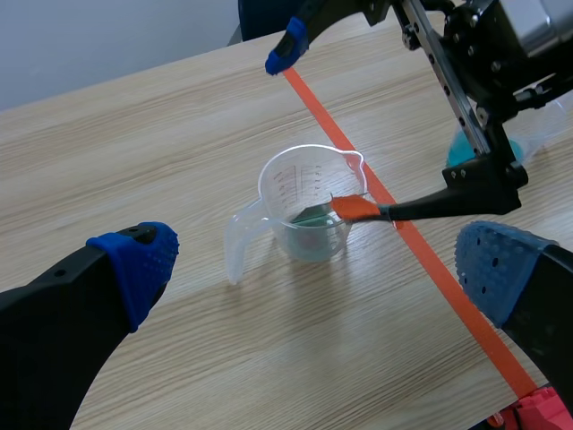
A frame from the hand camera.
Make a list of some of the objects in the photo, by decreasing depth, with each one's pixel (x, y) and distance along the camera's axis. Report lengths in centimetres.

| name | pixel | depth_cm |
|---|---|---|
| clear plastic cup | [532, 130] | 38.0 |
| clear plastic measuring cup | [298, 178] | 35.3 |
| red plastic object | [543, 409] | 25.2 |

